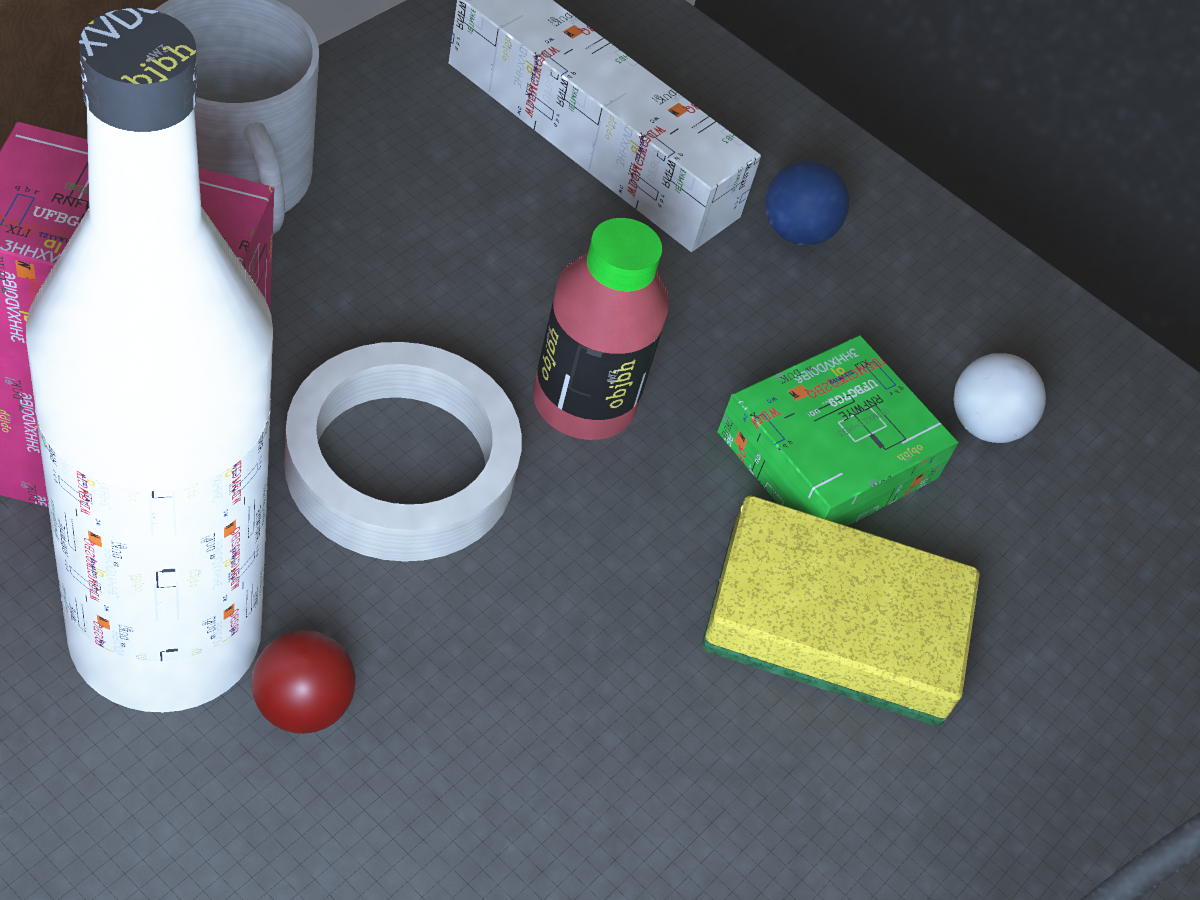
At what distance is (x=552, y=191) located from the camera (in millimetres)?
879

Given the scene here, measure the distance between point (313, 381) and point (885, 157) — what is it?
14.37 inches

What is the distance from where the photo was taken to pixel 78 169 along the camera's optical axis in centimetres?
62.2

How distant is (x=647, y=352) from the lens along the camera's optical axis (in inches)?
29.47

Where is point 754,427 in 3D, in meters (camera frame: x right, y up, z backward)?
(0.070, 0.010, -0.774)

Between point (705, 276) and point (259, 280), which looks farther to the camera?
point (705, 276)

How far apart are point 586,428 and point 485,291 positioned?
0.097 metres

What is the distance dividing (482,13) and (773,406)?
26.9 centimetres

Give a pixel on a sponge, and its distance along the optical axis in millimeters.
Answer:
(844, 611), 722 millimeters

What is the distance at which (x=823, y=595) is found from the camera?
725 mm

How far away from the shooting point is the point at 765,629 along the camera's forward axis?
0.710 metres

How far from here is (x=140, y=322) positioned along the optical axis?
0.506m

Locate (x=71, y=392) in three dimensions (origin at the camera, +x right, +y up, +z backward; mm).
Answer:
(-160, 17, -521)

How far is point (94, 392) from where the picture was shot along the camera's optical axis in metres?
0.518

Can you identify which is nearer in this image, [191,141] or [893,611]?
[191,141]

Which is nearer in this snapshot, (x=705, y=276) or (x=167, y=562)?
(x=167, y=562)

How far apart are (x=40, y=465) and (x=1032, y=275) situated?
1.676 feet

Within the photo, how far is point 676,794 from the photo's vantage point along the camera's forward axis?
68.6cm
